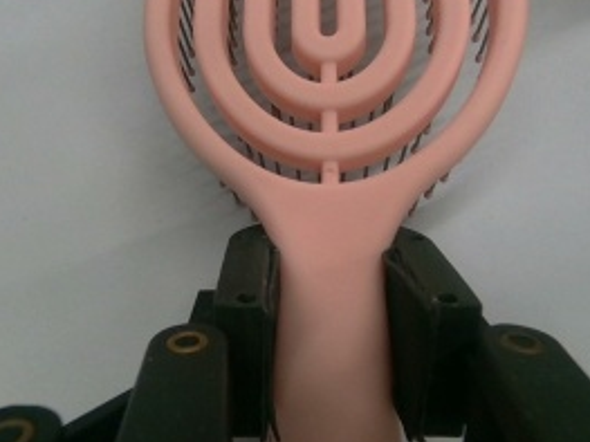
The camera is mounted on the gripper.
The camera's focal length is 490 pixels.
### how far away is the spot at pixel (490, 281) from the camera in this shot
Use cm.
11.7 cm

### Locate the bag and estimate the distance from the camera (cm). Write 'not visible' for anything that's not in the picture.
not visible

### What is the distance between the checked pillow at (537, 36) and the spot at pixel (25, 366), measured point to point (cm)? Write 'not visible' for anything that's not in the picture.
not visible

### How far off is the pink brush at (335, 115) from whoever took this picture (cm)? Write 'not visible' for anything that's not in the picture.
8.4 cm

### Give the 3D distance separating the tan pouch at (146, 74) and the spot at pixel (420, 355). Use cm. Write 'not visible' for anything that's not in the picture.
not visible

